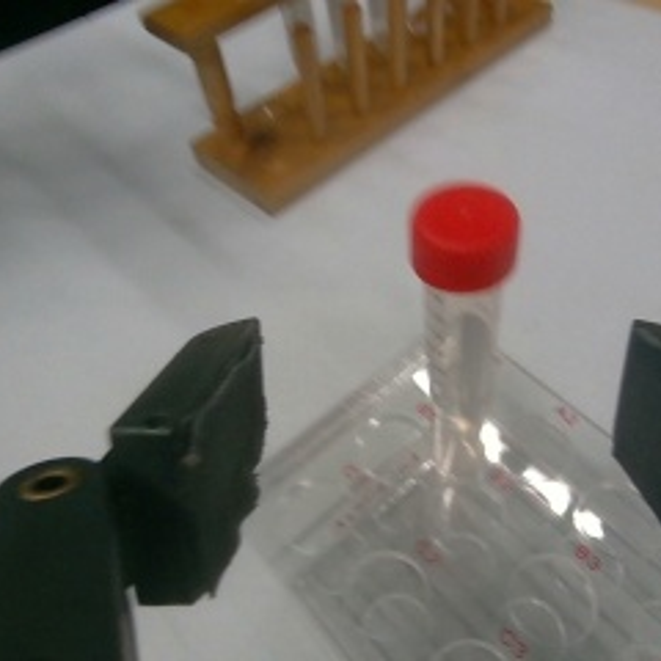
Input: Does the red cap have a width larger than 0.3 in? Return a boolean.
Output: true
